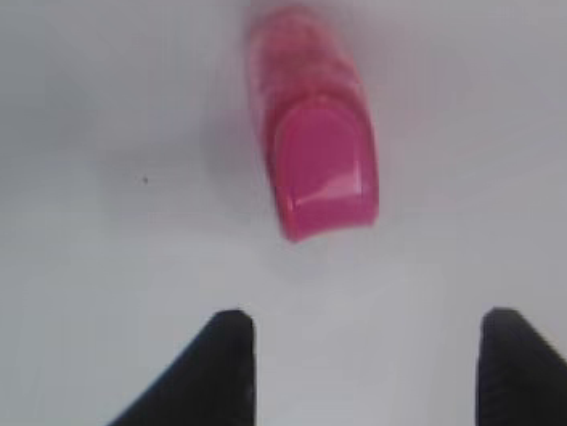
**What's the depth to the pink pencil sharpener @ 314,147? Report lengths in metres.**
0.129 metres.

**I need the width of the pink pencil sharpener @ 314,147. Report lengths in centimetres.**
1.9 centimetres.

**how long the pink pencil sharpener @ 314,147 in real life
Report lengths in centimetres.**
4.4 centimetres.

